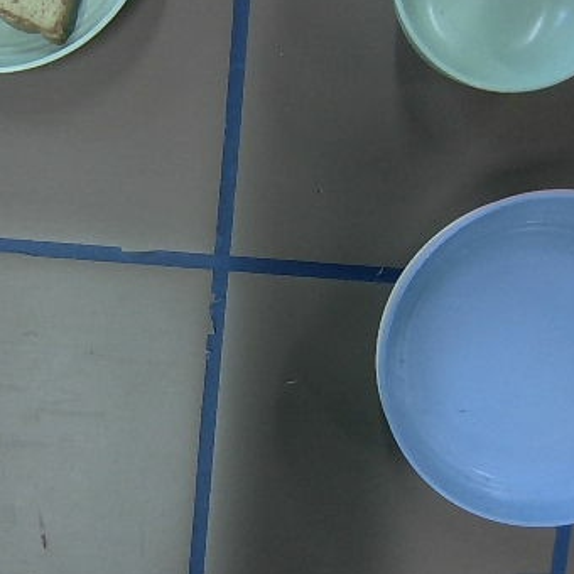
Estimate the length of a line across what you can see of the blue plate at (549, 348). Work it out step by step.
True span ≈ 20.8 cm
Opposite edges: (549, 191), (549, 524)
Apparent span = 524 - 191 = 333 px
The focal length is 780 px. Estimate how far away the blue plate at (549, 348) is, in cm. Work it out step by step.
Depth = focal length * true span / apparent span = 780 * 20.8 / 333 = 48.7 cm
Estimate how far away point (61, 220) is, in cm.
49.5
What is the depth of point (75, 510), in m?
0.518
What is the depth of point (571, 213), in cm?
46.9
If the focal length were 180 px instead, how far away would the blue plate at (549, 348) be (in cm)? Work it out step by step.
Depth = focal length * true span / apparent span = 180 * 20.8 / 333 = 11.2 cm
